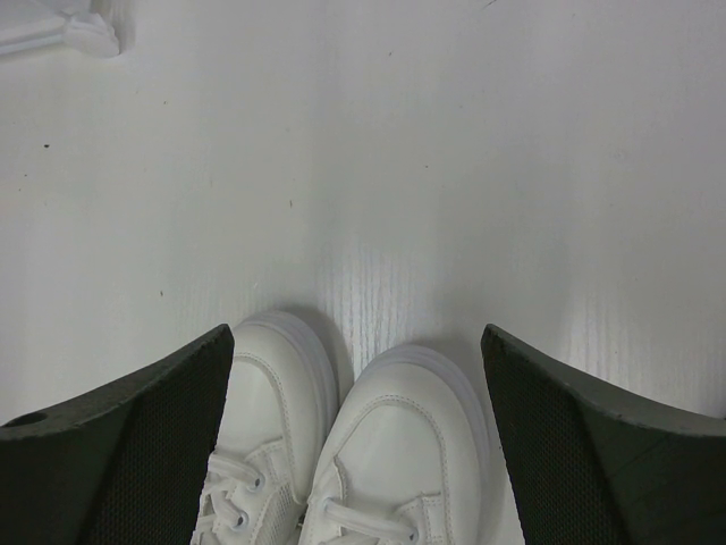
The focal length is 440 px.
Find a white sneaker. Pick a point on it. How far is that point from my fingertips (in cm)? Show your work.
Where the fingertips would meet: pixel (355, 335), depth ~ 14.9 cm
White sneaker: pixel (404, 459), depth ~ 20.6 cm
Ahead = object depth - fingertip depth = 20.6 - 14.9 = 5.7 cm
Right of the fingertips ~ 2.2 cm
Down from the fingertips ~ 6.6 cm
Straight-line distance = sqrt(ahead**2 + right**2 + down**2) = sqrt(5.7**2 + 2.2**2 + 6.6**2) = 9.0 cm
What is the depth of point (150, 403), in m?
0.091
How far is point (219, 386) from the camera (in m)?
0.135
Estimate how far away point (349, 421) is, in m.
0.221
